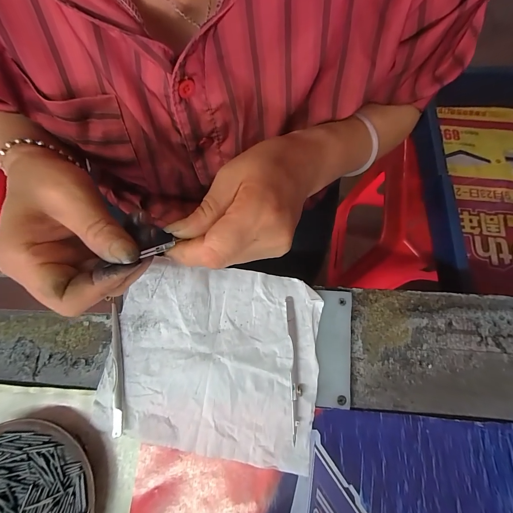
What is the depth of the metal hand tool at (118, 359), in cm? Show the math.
Edge pixels: (115, 298), (114, 437)
Real span parallel to the image plane ≈ 11.6 cm
Span in the image = √((115 − 114)² + (437 − 298)²) = 139 px
Focal length ≈ 280 px
Distance from the camera = focal length × real span ÷ span in the image = 280 × 11.6 ÷ 139 = 23.4 cm
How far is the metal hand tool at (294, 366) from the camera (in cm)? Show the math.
Edge pixels: (288, 296), (295, 444)
Real span parallel to the image plane ≈ 12.1 cm
Span in the image = √((295 − 288)² + (444 − 296)²) = 148 px
Distance from the camera = focal length × real span ÷ span in the image = 280 × 12.1 ÷ 148 = 22.9 cm
